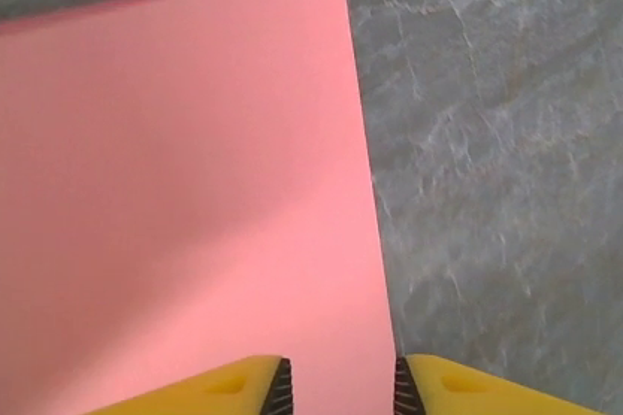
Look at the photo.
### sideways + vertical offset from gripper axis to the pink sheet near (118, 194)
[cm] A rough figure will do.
4 to the left, then 2 up

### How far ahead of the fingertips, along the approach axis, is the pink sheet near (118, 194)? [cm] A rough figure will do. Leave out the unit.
2

